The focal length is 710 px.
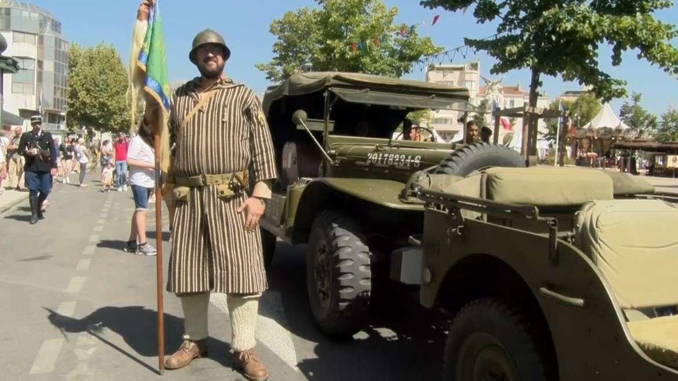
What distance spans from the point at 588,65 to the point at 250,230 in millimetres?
7665

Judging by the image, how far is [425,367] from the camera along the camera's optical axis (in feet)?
15.5

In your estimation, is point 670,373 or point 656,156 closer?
point 670,373

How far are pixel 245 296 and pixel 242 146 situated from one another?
0.94 m

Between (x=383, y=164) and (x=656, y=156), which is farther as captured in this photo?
(x=656, y=156)

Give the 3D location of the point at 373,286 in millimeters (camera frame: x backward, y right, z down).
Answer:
(-5219, 256, 711)

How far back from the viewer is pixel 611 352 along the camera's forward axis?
2.53 metres

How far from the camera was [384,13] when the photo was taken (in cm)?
2242

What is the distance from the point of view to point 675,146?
3775cm

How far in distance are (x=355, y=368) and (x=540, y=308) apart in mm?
1853

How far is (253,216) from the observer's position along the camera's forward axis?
14.0 ft

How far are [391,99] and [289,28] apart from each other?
90.5 feet

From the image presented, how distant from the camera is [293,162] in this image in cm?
733

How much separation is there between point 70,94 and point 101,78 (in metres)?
4.06

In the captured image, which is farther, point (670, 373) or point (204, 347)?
point (204, 347)

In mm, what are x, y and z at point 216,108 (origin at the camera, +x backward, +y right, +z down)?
(-4359, -756, -504)

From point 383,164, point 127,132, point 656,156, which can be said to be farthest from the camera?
point 127,132

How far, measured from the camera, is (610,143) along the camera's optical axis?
3175 cm

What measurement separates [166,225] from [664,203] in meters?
9.88

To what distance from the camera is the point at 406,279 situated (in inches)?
159

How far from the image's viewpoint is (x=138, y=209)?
8719 mm

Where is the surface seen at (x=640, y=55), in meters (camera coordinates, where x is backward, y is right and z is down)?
(-10.37, 4.41, -1.97)

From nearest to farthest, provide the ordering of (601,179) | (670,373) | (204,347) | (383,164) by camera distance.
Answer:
(670,373)
(601,179)
(204,347)
(383,164)
